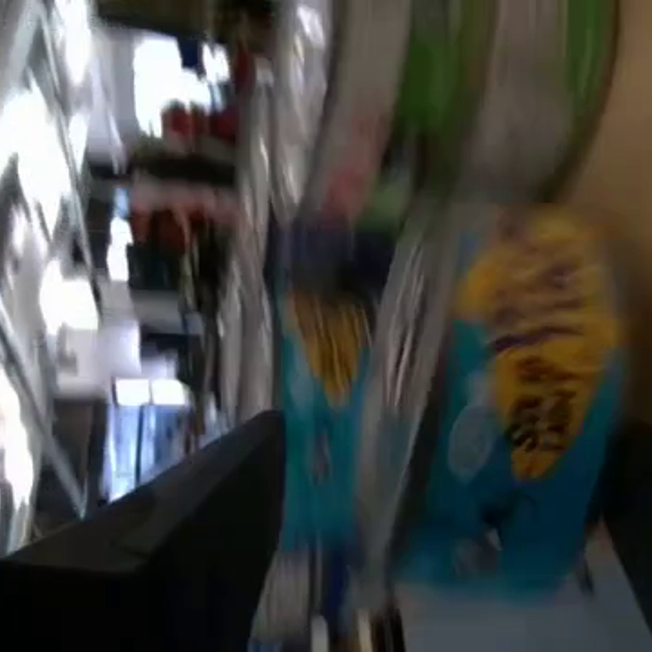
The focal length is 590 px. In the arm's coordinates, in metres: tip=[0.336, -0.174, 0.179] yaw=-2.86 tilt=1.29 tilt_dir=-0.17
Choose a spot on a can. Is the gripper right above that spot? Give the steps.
Can: pixel (527, 417)
Where the gripper would land: (441, 429)
Offset right in the image ≈ 0.019 m
Offset up in the image ≈ 0.003 m
Image right, in the arm's axes = (cos(yaw), sin(yaw)) = (cos(-2.86), sin(-2.86)) = (-0.961, -0.278)
Image up, in the arm's axes = (-sin(yaw), cos(yaw)) = (0.278, -0.961)
Move = offset right · image right + offset up · image up = 0.019 · (-0.961, -0.278) + 0.003 · (0.278, -0.961) = (-0.017, -0.008) m
Goal = tip + move = (0.336, -0.174) + (-0.017, -0.008) = (0.319, -0.182) m
Distance to move = √((-0.017)² + (-0.008)²) = 0.019 m
Lined up (within 0.02 m)? 0.019 < 0.02, so yes
